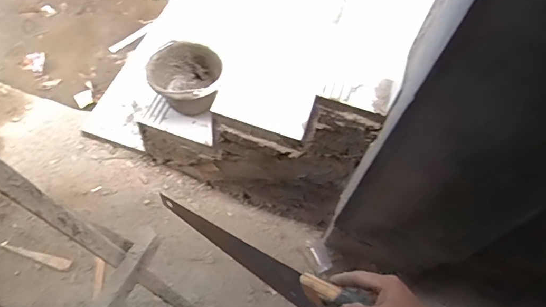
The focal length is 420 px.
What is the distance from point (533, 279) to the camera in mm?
1359

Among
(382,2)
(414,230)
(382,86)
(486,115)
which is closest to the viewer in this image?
(486,115)

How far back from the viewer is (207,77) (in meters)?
1.47

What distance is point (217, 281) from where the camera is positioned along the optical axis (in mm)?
1432

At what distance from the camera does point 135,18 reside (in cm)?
225.2

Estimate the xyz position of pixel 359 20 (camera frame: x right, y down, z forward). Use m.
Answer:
(0.330, -0.508, 1.636)

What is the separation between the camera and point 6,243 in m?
1.38

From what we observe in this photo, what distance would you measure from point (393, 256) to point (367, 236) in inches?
5.41

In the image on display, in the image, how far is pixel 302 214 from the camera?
1541mm

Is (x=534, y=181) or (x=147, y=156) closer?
(x=534, y=181)

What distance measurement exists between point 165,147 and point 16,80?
1.12 meters

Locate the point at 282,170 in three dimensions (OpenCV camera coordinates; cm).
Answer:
(2.8, 5.3, 134.7)

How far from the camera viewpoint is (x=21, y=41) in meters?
2.15

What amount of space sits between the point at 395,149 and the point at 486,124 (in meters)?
0.19

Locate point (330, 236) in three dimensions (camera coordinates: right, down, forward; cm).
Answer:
(19.2, 28.0, 144.2)

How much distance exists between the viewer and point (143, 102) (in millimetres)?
1682

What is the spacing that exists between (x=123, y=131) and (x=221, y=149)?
0.48m

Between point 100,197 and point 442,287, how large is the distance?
4.021 feet

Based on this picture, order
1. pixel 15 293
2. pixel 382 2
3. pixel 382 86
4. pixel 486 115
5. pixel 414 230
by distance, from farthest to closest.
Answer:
pixel 382 2, pixel 15 293, pixel 414 230, pixel 382 86, pixel 486 115

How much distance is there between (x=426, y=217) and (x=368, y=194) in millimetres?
159

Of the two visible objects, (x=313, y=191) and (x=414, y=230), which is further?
(x=313, y=191)

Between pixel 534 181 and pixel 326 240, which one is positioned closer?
pixel 534 181

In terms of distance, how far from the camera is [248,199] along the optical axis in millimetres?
1556
